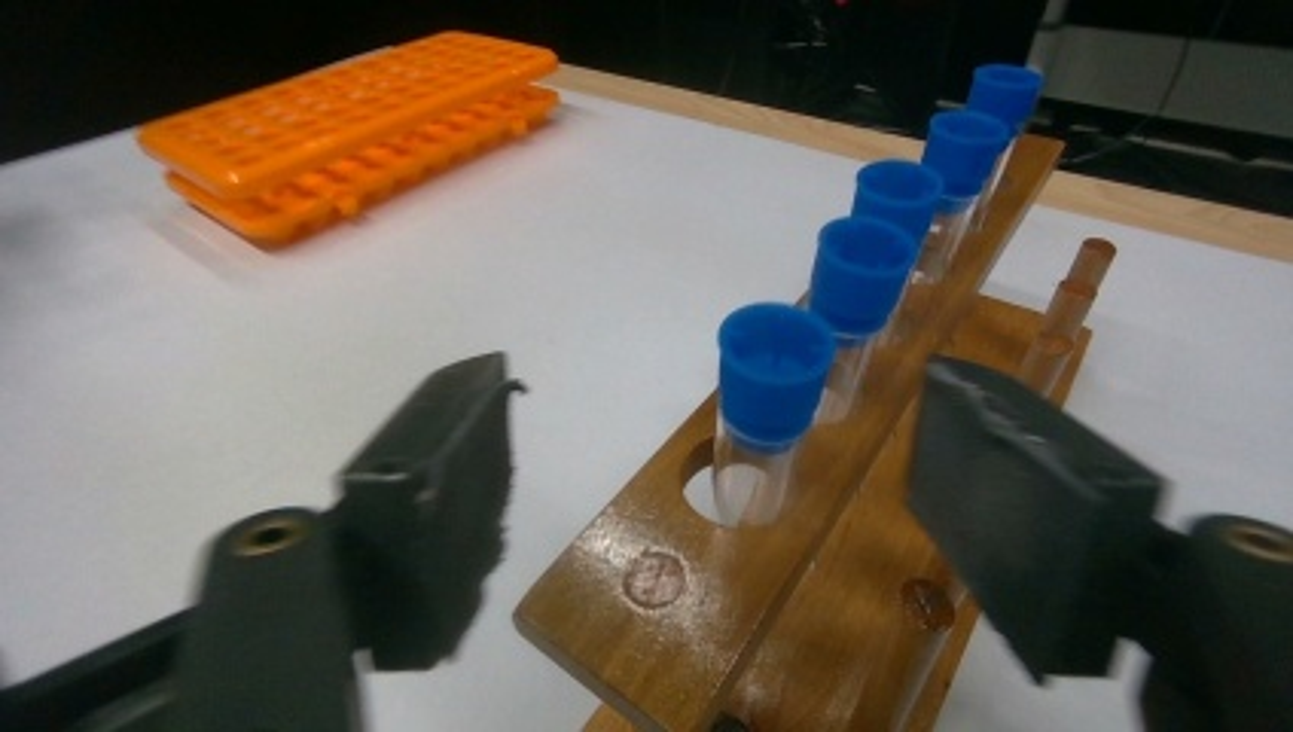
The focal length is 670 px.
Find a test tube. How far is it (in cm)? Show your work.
Location: (773, 340)
Edge pixels: (722, 413), (811, 417)
Size in the image = √((811 − 722)² + (417 − 413)²) = 89 px
Real size ≈ 1.2 cm
Distance = focal length × real size ÷ size in the image = 670 × 1.2 ÷ 89 = 9.0 cm
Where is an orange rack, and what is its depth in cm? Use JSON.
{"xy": [285, 157], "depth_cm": 35.2}
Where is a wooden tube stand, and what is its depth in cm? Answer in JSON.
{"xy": [705, 620], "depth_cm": 10.6}
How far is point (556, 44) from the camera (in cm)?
161.0
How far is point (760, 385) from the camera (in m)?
0.082
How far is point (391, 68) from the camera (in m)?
0.460
